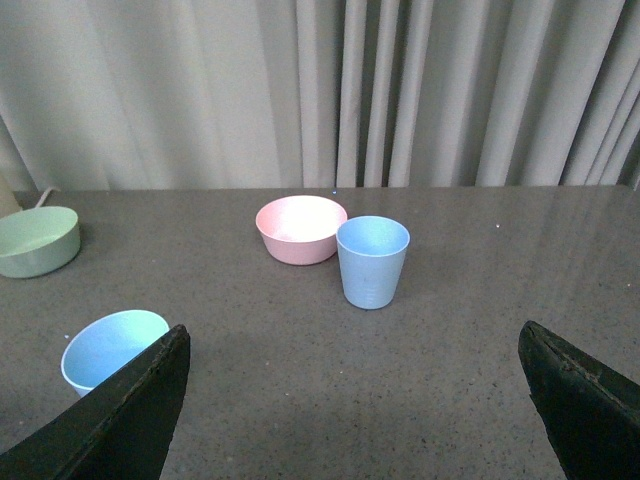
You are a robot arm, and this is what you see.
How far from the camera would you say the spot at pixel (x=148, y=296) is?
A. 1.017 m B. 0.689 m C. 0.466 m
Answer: C
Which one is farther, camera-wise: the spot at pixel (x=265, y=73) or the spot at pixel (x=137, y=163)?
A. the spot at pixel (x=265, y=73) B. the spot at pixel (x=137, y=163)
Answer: B
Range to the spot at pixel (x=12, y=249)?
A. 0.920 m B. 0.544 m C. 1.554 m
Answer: B
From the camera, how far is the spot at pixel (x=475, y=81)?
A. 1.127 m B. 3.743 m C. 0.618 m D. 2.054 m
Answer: C
